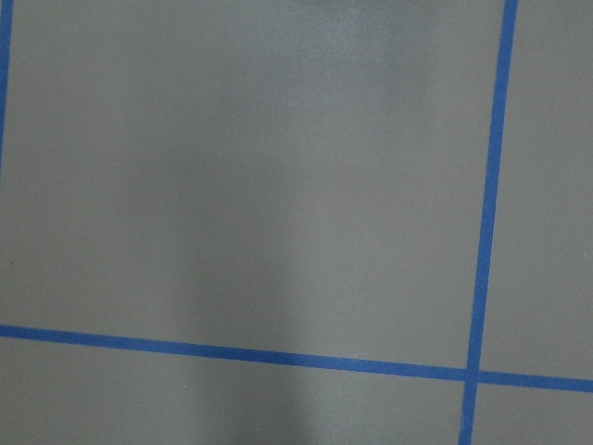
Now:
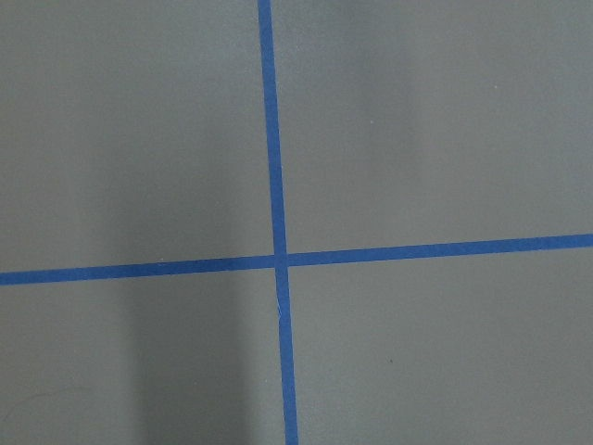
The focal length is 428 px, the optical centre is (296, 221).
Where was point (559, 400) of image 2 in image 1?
out of view
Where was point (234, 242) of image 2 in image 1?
[429, 351]
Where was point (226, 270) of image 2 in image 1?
[416, 377]
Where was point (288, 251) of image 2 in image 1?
[480, 368]
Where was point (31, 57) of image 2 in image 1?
[255, 139]
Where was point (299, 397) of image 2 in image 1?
out of view
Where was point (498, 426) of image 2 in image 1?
out of view
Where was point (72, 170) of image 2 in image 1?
[280, 256]
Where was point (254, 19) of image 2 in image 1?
[484, 134]
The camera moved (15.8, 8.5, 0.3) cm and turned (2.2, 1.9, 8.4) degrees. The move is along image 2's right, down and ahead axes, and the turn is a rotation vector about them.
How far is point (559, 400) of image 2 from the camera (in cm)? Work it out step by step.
In image 1: out of view, so can't triangulate
Estimated depth ≈ 33.6 cm
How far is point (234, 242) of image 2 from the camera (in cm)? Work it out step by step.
In image 1: (429, 351)
Lens distortion: small
Without the rotation = (429, 351) rotated by (-2.2, -1.9, -8.4) degrees = (434, 348)
Shift in x = 434 − 234 = 200 px
Pixels from centre = 434 − 296 = 138 px
Depth = (focal length × move right − pixels from centre × move ahead) / shift = (428 × 15.8 − 138 × 0.3) / 200 = (6762.4 − 41.4) / 200 = 6721 / 200 = 33.6 cm
